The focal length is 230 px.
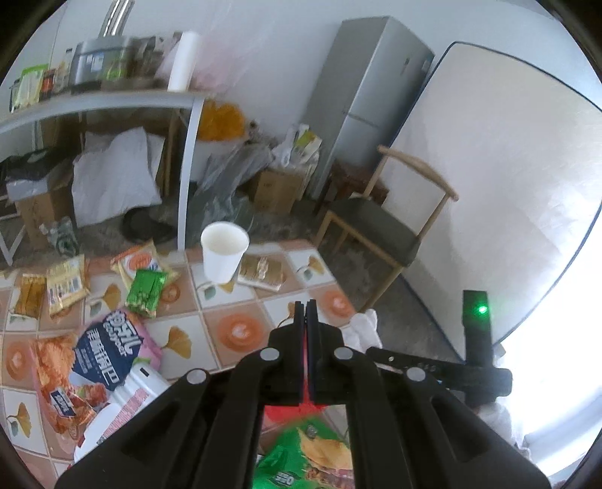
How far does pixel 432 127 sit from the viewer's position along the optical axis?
124.0cm

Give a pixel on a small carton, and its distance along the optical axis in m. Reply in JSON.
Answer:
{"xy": [262, 271], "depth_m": 0.393}

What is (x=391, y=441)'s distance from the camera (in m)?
0.04

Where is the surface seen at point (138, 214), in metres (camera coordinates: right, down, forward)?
(-0.918, -0.214, 1.055)

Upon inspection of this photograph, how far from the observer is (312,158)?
160.7cm

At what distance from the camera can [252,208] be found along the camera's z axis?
1208 mm

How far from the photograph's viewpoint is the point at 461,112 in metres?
1.04

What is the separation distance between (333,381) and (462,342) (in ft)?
4.79

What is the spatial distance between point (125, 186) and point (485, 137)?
209.8cm

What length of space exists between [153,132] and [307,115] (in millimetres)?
1289

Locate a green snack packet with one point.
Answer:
(312,459)

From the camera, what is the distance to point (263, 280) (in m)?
0.38

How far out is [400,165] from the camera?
4.836 ft

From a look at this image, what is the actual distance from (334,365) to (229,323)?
0.942 feet

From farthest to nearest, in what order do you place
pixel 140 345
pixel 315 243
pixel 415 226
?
pixel 415 226 > pixel 315 243 > pixel 140 345

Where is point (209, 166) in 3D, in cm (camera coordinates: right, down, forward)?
(-57.2, -53.4, 128.2)

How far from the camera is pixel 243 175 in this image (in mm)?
1203

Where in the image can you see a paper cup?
(224, 252)

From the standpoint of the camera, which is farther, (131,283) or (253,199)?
(253,199)

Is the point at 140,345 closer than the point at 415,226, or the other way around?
the point at 140,345
